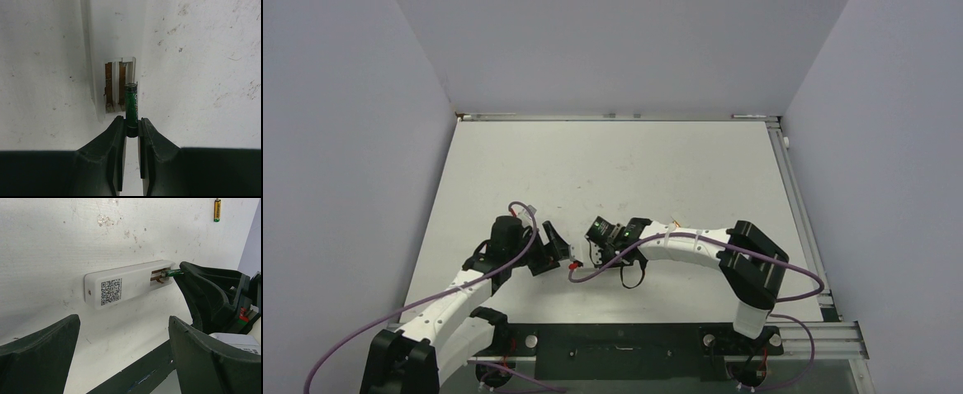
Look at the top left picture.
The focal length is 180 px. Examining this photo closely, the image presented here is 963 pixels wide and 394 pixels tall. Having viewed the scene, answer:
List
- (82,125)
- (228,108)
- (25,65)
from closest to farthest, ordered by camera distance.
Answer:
(25,65) < (82,125) < (228,108)

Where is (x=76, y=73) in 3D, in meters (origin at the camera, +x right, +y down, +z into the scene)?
(-0.043, -0.020, 0.141)

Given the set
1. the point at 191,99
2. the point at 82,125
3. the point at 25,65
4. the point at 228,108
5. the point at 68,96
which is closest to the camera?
the point at 25,65

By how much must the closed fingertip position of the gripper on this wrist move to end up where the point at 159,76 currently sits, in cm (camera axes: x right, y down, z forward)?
(2.7, -3.8, 1.8)

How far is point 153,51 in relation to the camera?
149 millimetres

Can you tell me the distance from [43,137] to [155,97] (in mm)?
116

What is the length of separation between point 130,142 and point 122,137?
100mm

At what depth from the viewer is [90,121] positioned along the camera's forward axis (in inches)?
6.95

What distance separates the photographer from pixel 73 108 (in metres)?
0.161

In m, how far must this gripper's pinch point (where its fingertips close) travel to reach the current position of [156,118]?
0.060

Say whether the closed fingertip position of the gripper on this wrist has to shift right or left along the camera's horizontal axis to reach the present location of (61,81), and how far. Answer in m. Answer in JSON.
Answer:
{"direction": "left", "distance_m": 0.056}

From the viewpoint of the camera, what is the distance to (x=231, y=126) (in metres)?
0.266

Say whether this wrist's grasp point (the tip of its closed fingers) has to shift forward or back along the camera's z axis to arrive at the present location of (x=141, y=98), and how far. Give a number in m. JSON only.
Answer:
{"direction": "forward", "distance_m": 0.027}

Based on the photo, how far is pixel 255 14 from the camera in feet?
0.511

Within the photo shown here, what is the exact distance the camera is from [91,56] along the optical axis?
0.127 metres

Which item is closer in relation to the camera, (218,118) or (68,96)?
(68,96)

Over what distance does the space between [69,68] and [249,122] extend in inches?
11.05

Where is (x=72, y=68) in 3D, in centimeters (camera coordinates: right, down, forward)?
(-4.5, -2.3, 13.8)

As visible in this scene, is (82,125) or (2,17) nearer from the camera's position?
(2,17)

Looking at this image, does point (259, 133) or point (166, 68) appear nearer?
point (166, 68)

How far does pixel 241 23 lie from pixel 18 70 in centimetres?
19.1

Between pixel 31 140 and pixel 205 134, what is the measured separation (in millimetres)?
221

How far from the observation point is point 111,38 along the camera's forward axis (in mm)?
111

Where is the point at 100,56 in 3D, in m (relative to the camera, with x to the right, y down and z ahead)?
(-0.020, -0.027, 0.117)

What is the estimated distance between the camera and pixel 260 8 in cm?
15.4

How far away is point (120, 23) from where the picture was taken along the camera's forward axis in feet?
0.352

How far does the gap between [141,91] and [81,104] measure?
0.186 ft
